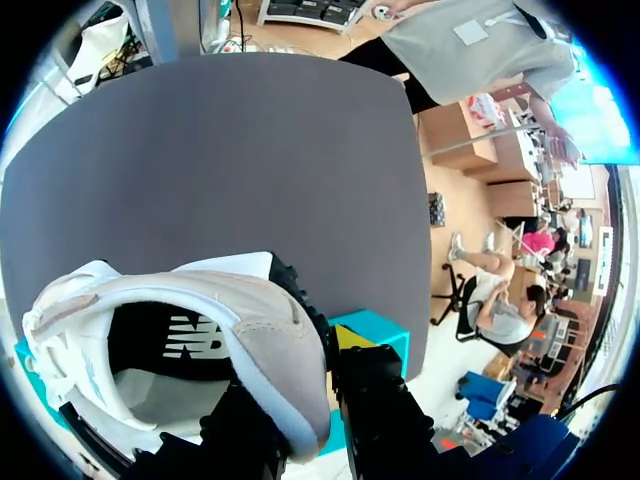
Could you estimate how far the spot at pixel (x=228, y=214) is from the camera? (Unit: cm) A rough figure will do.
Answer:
35 centimetres
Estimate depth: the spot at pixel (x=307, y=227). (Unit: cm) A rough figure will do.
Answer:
41 centimetres
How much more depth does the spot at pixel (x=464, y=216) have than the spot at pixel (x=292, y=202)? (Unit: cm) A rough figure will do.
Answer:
137 centimetres
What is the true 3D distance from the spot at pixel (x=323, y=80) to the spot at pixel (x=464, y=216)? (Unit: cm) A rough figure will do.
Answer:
201 centimetres
